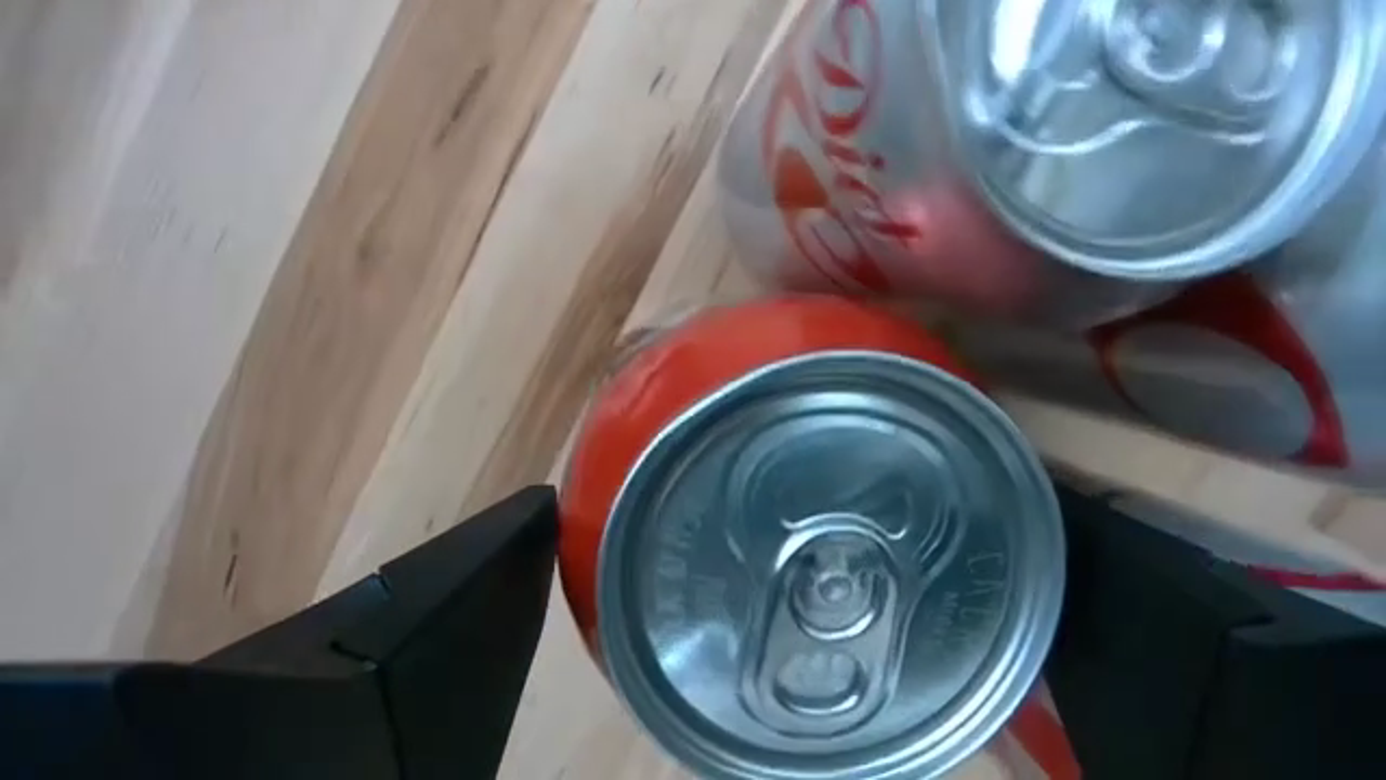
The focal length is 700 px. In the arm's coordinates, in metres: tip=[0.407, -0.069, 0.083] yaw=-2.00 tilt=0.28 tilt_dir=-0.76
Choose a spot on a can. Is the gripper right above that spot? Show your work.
Can: pixel (811, 531)
Going straight down, the gripper lands at: (762, 517)
Error right in the picture ~ 0.001 m
Error up in the picture ~ 0.006 m
Picture right, in the arm's axes = (cos(yaw), sin(yaw)) = (cos(-2.00), sin(-2.00)) = (-0.416, -0.909)
Picture up, in the arm's axes = (-sin(yaw), cos(yaw)) = (0.909, -0.416)
Move = error right * picture right + error up * picture up = 0.001 * (-0.416, -0.909) + 0.006 * (0.909, -0.416) = (0.005, -0.003) m
Goal = tip + move = (0.407, -0.069) + (0.005, -0.003) = (0.412, -0.072) m
Length of the move = sqrt(0.005**2 + (-0.003)**2) = 0.006 m
Lined up (within 0.02 m)? 0.006 < 0.02, so yes
